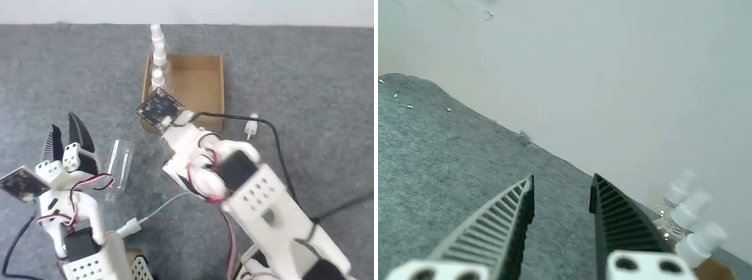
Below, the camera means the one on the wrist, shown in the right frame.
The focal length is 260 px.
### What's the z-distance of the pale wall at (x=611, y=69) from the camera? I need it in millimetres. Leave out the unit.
444

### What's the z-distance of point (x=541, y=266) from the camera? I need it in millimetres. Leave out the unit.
296

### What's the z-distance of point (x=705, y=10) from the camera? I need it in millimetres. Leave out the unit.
378

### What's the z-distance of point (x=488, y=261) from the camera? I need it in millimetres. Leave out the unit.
78

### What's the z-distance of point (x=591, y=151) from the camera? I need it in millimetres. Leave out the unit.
504

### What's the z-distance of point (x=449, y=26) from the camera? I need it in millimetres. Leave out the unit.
511

